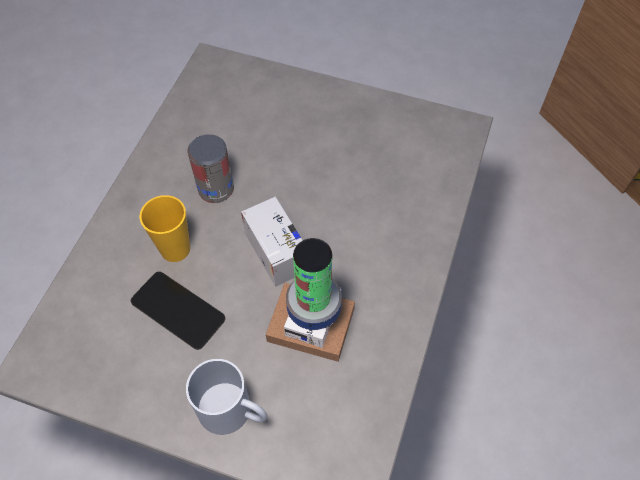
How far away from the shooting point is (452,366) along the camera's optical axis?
173.3 centimetres

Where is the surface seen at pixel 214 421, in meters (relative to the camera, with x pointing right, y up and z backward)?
(-0.149, -0.257, -0.971)

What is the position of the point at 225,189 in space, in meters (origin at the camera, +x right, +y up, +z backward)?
(-0.168, 0.090, -1.220)

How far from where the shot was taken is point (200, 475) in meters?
1.597

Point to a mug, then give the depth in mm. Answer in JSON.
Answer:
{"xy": [219, 395], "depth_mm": 1058}

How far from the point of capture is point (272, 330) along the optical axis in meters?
1.086

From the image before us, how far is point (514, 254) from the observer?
189.9 centimetres

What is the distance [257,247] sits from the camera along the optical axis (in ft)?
3.782

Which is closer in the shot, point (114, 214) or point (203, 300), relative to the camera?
point (203, 300)

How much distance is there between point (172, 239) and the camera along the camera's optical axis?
110.8 centimetres

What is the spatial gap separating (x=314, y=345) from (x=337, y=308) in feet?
0.275

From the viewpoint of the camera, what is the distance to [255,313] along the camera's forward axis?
113.4cm

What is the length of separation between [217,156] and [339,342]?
1.212 ft

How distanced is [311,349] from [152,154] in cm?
50.6

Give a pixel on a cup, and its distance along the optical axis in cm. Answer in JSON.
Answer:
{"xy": [164, 220], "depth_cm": 116.4}

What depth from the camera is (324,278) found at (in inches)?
36.91

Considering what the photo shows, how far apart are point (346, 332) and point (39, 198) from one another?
1.273 meters

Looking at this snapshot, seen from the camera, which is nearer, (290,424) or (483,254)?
(290,424)

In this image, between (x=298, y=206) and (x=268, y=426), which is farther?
(x=298, y=206)
